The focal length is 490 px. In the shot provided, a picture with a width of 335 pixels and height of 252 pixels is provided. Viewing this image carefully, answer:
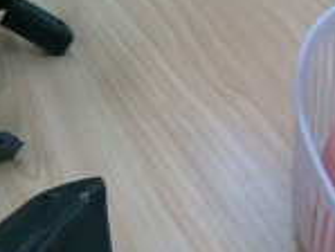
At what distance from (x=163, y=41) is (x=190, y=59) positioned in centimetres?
2.6

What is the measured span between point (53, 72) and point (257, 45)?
13.2 centimetres

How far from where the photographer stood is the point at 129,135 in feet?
0.978

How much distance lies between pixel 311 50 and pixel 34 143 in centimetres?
18.4

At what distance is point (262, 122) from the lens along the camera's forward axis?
0.283m

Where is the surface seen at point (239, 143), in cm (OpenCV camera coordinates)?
(4.1, 0.9, 27.8)

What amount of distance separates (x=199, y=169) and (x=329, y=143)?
0.375 feet

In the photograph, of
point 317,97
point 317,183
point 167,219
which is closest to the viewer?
point 317,183

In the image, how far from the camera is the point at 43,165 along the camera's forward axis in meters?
0.298

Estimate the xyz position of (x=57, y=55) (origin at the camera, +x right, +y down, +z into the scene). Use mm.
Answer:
(-68, -45, 351)

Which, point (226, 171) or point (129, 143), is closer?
point (226, 171)

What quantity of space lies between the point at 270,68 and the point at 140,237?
133 millimetres

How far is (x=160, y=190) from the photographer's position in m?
0.270

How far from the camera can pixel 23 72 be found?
0.349m

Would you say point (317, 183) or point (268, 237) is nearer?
point (317, 183)

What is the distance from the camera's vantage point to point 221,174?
10.53 inches

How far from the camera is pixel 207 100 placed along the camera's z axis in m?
0.302

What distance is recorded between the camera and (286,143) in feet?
0.887

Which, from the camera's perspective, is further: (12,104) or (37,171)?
(12,104)

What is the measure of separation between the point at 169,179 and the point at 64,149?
0.067 m

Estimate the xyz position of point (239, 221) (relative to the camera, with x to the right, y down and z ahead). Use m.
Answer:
(0.037, 0.049, 0.247)

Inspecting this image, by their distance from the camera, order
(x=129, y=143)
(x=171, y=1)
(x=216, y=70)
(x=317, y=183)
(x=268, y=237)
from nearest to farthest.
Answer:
1. (x=317, y=183)
2. (x=268, y=237)
3. (x=129, y=143)
4. (x=216, y=70)
5. (x=171, y=1)

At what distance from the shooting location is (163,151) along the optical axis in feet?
0.937
